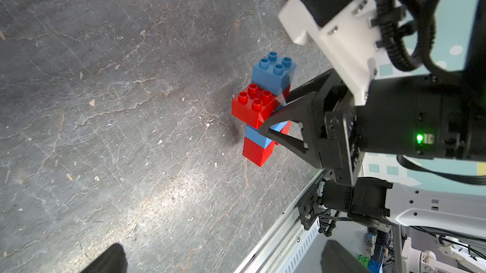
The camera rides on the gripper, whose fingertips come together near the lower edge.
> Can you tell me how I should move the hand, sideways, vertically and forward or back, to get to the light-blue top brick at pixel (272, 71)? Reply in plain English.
To get to the light-blue top brick at pixel (272, 71): 4.9 cm to the right, 5.2 cm up and 14.3 cm forward.
